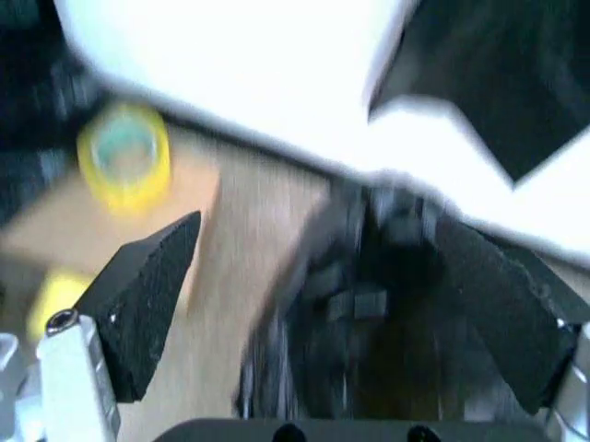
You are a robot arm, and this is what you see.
How far is the spot at 563,117 from me, looking through this camera? Measure in meters.
Answer:
0.366 metres.
How far does the spot at 212,309 sit from the spot at 230,42? Measure in meters.
Answer:
My estimate is 0.312 metres.
How far is the spot at 102,76 located from the spot at 219,265? Measure in meters.
Answer:
About 0.314 metres.
Which one is deeper in the image, the spot at 102,76 or the spot at 29,296?
Answer:
Probably the spot at 102,76.
Identify the one closer to the camera: the spot at 577,222 or the spot at 212,309.
Answer:
The spot at 212,309.
Using depth, how far is the spot at 577,222 from the spot at 29,296? Measure in meters.
Answer:
Somewhere around 0.931 metres.
How far into the scene is the spot at 219,265, counting from the camera? Measure in meters.
Answer:
About 0.522 metres from the camera.
